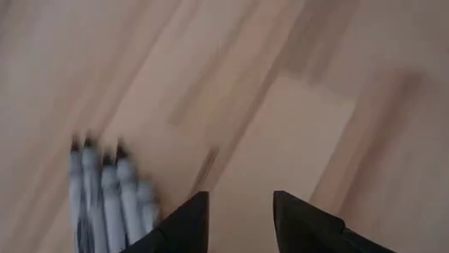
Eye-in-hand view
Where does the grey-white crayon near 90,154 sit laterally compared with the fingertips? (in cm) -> Roughly 8.2 cm to the left for the grey-white crayon near 90,154.
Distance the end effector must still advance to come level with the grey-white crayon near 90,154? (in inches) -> I'd say 1.8 in.
